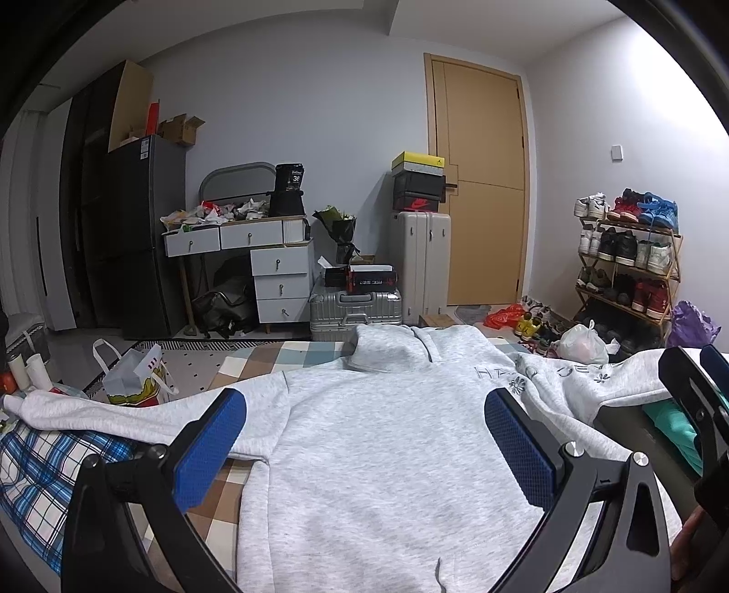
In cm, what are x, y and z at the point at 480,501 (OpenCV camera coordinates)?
(12.6, 20.0, 23.1)

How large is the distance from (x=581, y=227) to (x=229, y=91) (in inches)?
102.11

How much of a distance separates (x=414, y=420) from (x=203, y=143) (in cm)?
215.8

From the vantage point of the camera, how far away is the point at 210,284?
1820 mm

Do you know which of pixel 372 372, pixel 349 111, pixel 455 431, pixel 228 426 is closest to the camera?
pixel 228 426

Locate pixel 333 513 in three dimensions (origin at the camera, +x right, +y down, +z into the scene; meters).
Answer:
(-0.026, 0.195, 0.224)

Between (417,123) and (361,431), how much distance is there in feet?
6.46

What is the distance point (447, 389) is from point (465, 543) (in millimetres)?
262

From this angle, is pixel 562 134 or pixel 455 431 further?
pixel 562 134

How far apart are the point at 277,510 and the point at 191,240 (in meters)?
1.56

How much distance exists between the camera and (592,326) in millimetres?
1051

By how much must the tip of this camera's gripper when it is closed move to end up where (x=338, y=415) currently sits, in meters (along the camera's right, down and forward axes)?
(-0.030, 0.107, 0.241)

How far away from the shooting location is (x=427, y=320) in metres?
1.46

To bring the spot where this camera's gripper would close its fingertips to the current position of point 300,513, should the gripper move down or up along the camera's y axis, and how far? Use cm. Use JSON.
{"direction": "down", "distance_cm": 16.0}

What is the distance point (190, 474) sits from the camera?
64mm

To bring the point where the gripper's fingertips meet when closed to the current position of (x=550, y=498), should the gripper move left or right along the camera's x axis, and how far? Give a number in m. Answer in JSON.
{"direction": "right", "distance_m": 0.054}

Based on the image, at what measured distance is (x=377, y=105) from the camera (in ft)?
5.11

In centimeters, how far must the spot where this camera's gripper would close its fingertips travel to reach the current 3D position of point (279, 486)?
20.6

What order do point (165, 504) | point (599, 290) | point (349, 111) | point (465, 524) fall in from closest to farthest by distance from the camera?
point (165, 504), point (465, 524), point (599, 290), point (349, 111)

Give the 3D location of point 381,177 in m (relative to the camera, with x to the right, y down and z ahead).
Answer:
(0.140, -0.897, 1.745)

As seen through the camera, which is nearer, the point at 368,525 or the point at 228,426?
the point at 228,426

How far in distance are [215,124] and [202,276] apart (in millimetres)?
1127

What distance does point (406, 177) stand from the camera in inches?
55.68

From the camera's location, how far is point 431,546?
0.611 feet

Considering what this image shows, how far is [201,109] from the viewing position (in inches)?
56.60

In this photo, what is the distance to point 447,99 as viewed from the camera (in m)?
1.55

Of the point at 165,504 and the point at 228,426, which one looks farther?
the point at 228,426
